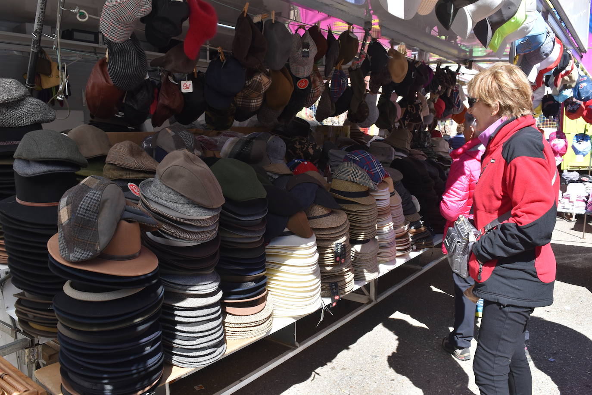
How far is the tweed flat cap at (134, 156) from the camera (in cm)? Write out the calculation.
Endpoints: (108, 151), (158, 164)
Real size ≈ 26.9 cm
Size in the image = √((158 - 108)² + (164 - 151)²) = 52 px
Focal length ≈ 440 px
Distance = focal length × real size / size in the image = 440 × 26.9 / 52 = 227.6 cm
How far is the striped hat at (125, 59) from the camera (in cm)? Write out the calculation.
Endpoints: (132, 34), (132, 89)
Real size ≈ 32.1 cm
Size in the image = 89 - 34 = 55 px
Distance = focal length × real size / size in the image = 440 × 32.1 / 55 = 256.8 cm
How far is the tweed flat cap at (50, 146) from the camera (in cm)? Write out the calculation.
Endpoints: (14, 152), (87, 161)
Real size ≈ 32.7 cm
Size in the image = √((87 - 14)² + (161 - 152)²) = 74 px
Distance = focal length × real size / size in the image = 440 × 32.7 / 74 = 194.4 cm
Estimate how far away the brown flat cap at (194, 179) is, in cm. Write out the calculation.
Endpoints: (158, 163), (224, 201)
Real size ≈ 33.4 cm
Size in the image = √((224 - 158)² + (201 - 163)²) = 76 px
Distance = focal length × real size / size in the image = 440 × 33.4 / 76 = 193.4 cm
